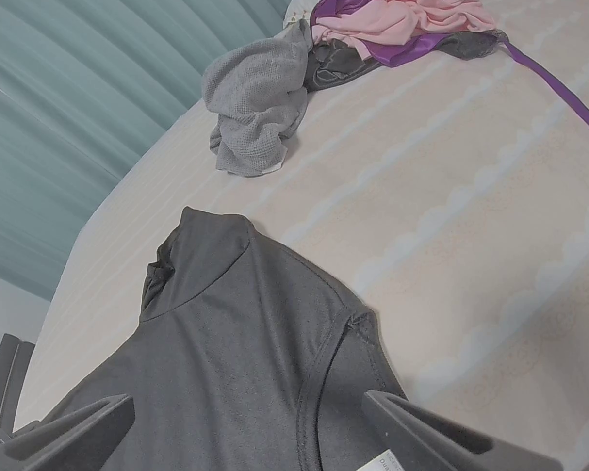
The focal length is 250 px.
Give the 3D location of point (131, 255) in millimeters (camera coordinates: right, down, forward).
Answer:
(-304, 31, 406)

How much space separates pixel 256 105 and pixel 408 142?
0.596 feet

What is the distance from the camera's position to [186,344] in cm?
20.2

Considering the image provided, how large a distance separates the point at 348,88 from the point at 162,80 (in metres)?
1.281

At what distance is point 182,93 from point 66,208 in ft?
3.659

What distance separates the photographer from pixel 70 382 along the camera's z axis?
0.286 m

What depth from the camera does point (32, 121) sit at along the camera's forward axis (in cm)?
91.1

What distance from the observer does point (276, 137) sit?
10.72 inches

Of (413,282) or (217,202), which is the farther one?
(217,202)

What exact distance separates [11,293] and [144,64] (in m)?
2.330

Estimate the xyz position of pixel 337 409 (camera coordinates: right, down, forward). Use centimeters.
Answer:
(2.9, 9.6, 12.3)

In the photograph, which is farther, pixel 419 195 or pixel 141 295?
pixel 141 295

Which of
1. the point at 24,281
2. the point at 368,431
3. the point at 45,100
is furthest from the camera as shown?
the point at 24,281

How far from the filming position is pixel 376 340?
0.138 meters

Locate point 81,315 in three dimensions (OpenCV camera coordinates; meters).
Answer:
(-0.471, 0.166, 0.410)

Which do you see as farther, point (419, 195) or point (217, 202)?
point (217, 202)

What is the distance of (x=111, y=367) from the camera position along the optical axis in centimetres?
24.2

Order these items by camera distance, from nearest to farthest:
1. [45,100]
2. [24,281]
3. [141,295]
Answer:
[141,295] → [45,100] → [24,281]

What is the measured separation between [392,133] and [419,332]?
0.606 feet

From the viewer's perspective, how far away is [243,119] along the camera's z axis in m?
0.279

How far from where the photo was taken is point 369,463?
0.320ft

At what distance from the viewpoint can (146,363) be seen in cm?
21.4

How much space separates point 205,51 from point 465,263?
4.987 feet
